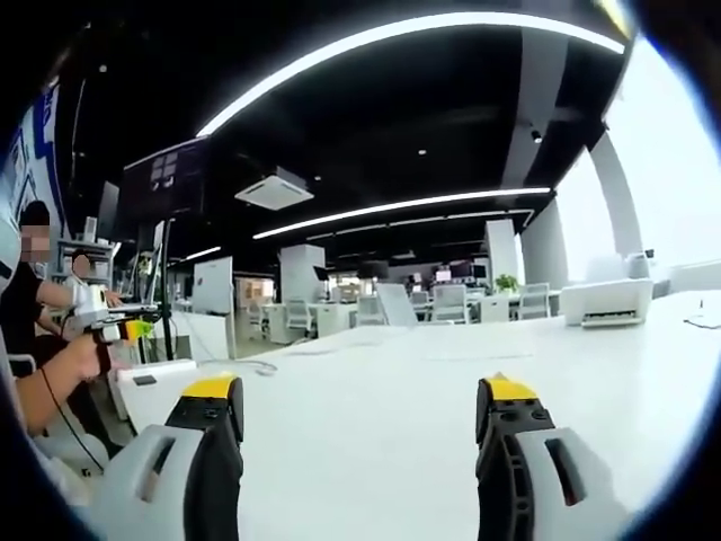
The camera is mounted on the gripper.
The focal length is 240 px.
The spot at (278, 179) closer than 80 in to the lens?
no
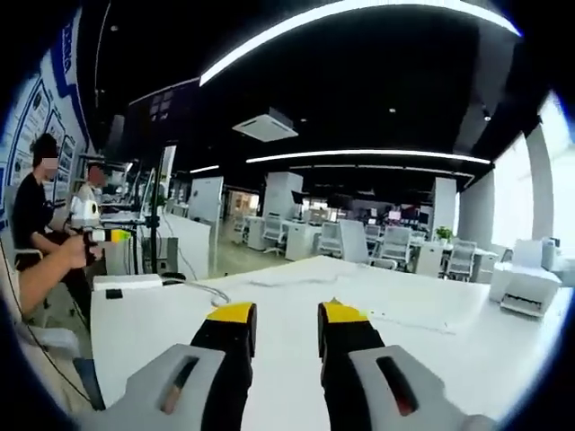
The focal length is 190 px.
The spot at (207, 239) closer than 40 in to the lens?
no
